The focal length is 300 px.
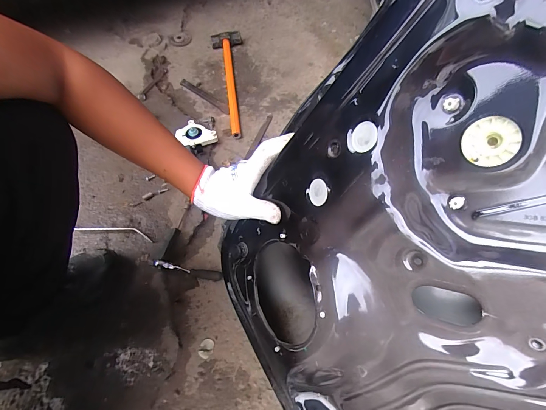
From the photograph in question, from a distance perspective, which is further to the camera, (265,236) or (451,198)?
(265,236)

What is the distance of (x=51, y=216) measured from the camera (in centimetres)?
39.3

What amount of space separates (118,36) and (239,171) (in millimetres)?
893

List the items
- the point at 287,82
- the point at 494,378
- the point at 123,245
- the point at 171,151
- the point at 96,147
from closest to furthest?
the point at 494,378
the point at 171,151
the point at 123,245
the point at 96,147
the point at 287,82

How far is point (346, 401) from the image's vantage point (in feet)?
1.218

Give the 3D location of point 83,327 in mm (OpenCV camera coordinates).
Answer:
(-373, 241, 583)

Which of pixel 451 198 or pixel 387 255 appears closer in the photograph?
pixel 451 198

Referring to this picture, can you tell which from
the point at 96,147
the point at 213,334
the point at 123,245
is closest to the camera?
the point at 213,334

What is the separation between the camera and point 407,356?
1.040 feet

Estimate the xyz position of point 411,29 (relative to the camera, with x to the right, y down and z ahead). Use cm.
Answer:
(12.0, -15.2, 25.6)

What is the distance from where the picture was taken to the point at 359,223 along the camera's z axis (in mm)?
314

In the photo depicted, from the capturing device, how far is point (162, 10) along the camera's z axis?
995 mm

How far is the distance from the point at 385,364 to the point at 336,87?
310 millimetres

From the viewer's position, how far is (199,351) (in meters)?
0.584

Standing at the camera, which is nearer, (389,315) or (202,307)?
(389,315)

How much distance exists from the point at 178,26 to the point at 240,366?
108.3 centimetres

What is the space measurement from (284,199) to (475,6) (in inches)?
10.45

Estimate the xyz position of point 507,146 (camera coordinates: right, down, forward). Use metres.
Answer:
(0.195, -0.048, 0.246)

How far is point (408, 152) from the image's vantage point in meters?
0.285

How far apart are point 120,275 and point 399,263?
56.9 centimetres

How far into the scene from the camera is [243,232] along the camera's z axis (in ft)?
1.494

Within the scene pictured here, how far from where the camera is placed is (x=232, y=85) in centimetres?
93.3

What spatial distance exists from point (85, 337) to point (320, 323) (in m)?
0.500
